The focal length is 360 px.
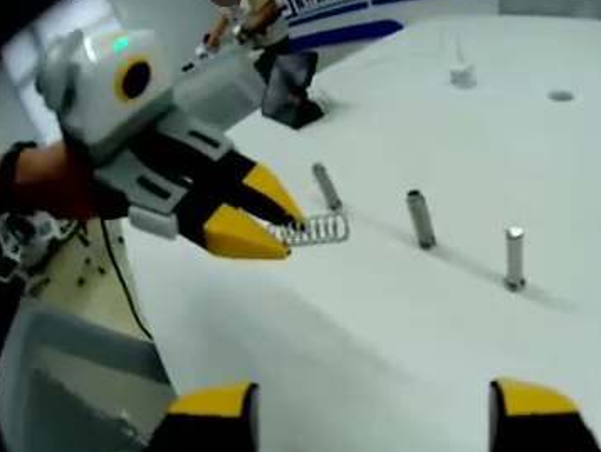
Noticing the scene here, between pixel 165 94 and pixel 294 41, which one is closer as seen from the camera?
pixel 165 94

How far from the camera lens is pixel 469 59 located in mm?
606

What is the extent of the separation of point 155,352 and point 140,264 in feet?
0.655

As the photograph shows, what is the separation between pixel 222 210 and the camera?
0.195m

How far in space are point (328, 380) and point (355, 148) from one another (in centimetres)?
34.2

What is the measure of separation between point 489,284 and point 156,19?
4.798m

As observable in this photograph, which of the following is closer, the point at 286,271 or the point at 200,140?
the point at 200,140

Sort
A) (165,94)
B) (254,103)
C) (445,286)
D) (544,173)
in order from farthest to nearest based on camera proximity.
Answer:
(254,103) > (544,173) > (445,286) > (165,94)

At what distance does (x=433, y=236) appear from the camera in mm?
293

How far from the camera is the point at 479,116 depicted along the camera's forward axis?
0.421 meters

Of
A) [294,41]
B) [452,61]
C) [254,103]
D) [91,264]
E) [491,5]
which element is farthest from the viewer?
[294,41]

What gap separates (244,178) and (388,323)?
0.152 m

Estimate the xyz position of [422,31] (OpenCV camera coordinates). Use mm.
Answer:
(357, -620, 944)

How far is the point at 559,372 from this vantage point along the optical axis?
163mm

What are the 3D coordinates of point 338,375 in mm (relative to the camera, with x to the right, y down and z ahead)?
(24, 111, 244)

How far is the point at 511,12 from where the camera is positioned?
1.399 metres

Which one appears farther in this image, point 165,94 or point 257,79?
point 257,79

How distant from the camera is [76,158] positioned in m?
0.196

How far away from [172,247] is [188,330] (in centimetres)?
18.9

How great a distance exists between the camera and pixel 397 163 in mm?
418

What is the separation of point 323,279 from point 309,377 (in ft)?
0.325

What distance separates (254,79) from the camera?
5.052ft

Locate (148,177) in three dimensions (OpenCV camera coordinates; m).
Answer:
(-0.093, -0.028, 0.198)
